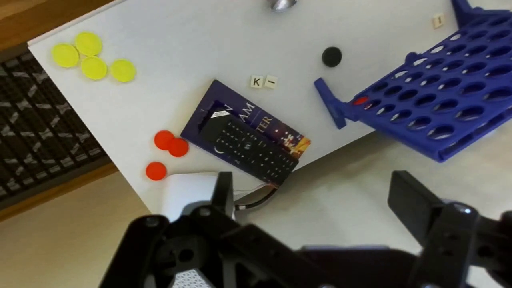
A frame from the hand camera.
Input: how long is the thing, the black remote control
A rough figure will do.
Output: I'd put the black remote control at 17 centimeters.
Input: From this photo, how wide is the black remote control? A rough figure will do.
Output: About 6 centimeters.
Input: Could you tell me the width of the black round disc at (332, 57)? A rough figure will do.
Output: Just about 3 centimeters.
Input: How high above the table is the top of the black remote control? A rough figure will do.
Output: It reaches 5 centimeters.
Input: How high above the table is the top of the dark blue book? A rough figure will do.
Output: Its top is 3 centimeters up.
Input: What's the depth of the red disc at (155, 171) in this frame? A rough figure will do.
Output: Depth: 48 centimeters.
